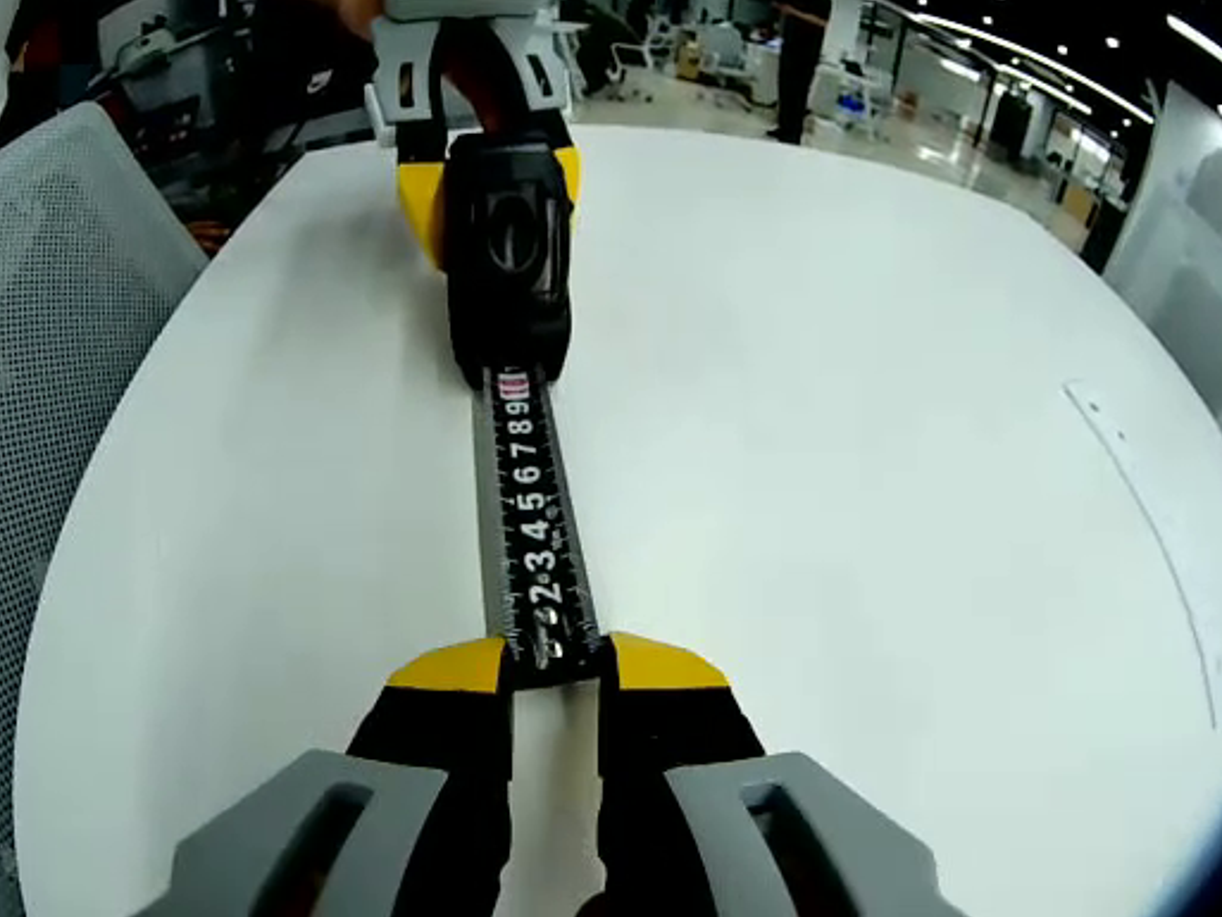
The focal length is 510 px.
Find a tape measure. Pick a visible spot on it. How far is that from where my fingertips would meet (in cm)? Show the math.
Where the fingertips would meet: pixel (574, 614), depth ≈ 12.5 cm
Tape measure: pixel (549, 627), depth ≈ 11.4 cm
Ahead = object depth - fingertip depth = 11.4 - 12.5 = -1.1 cm
Right of the fingertips ≈ -0.7 cm
Down from the fingertips ≈ -0.2 cm
Distance = √(ahead² + right² + down²) = √((-1.1)² + (-0.7)² + (-0.2)²) = 1.3 cm
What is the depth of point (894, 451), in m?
0.184
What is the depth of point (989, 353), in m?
0.241
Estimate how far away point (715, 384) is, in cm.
21.3
